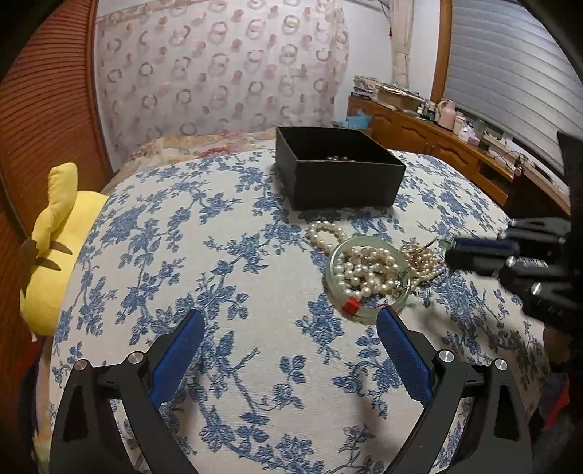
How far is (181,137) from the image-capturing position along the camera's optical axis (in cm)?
115.8

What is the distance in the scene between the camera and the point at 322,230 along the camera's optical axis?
0.214m

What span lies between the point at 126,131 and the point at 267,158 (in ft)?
6.756

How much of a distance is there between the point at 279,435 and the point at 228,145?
50.74 inches

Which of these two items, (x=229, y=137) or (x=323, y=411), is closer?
(x=323, y=411)

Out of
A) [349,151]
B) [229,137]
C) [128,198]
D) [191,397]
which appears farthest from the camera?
[229,137]

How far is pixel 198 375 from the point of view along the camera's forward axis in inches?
4.51

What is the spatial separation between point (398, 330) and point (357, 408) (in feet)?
0.204

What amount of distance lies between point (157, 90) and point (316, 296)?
2.153 meters

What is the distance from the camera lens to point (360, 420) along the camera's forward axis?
10.0 centimetres

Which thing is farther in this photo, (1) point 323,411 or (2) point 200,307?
(2) point 200,307

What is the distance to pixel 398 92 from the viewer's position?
4.280 feet

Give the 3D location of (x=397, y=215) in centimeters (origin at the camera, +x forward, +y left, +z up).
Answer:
(24.3, -12.5, 3.8)

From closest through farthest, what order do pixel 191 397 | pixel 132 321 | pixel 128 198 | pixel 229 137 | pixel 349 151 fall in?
pixel 191 397, pixel 132 321, pixel 128 198, pixel 349 151, pixel 229 137

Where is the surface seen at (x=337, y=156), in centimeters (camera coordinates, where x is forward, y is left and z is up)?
(31.5, -7.0, 13.8)

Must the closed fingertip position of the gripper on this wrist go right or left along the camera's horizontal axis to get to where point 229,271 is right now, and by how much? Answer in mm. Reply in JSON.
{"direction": "left", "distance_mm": 49}

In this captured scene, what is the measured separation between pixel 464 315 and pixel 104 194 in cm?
111.8

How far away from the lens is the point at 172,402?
98 mm

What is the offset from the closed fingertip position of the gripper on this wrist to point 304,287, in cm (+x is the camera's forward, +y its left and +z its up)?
(3.7, -1.0, 0.5)

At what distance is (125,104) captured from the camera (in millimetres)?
1257

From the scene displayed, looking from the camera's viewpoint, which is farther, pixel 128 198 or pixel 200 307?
pixel 128 198

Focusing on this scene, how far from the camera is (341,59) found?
1.565 m

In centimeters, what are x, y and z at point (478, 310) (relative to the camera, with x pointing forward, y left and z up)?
(15.2, -17.9, -6.0)

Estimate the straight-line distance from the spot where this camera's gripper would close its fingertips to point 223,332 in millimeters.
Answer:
51

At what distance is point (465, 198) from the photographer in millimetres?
306

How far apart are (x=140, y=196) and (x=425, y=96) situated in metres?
2.282

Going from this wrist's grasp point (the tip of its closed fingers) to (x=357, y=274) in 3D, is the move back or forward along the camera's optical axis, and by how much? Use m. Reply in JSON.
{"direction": "forward", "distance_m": 0.037}
